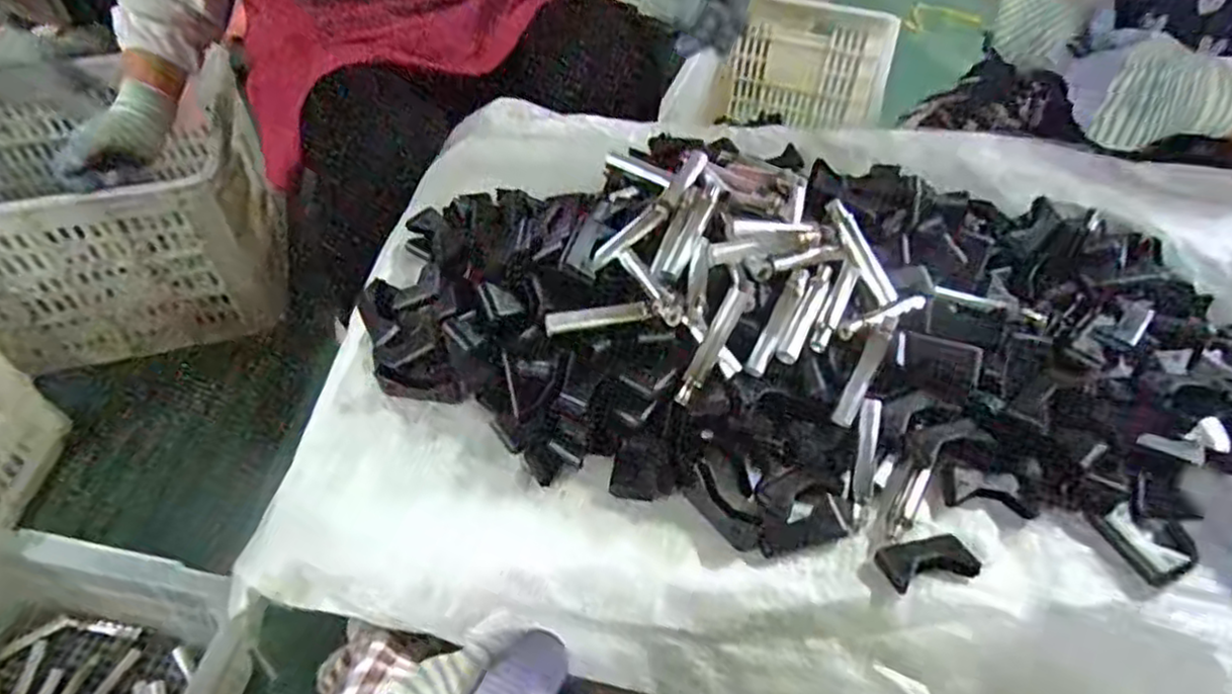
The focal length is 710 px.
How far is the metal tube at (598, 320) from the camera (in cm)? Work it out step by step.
Opposite edges: (544, 325), (649, 308)
True size: about 7.2 cm
Apparent size = sqrt((649 - 544)^2 + (325 - 308)^2) = 106 px
Distance from the camera = focal length * true size / apparent size = 710 * 7.2 / 106 = 48.2 cm
